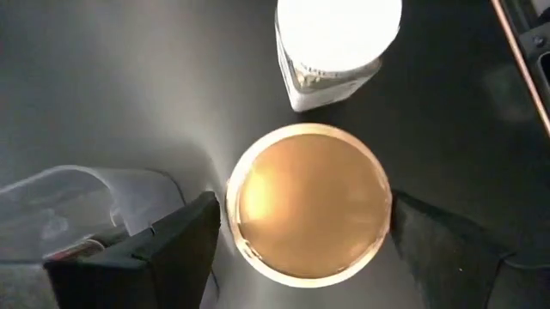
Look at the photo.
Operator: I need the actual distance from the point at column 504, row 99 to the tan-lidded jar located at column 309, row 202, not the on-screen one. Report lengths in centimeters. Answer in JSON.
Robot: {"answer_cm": 20.4}
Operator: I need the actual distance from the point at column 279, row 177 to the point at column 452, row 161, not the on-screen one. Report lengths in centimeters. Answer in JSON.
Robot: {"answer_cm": 17.4}
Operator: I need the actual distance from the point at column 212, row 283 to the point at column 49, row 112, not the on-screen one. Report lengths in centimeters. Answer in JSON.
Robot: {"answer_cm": 18.6}
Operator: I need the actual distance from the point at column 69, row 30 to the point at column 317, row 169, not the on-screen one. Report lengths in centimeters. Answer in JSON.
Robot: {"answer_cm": 23.5}
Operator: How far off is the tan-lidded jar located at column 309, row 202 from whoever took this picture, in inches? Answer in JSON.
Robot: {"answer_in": 3.9}
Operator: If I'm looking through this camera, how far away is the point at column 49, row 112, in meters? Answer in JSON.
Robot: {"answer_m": 0.217}
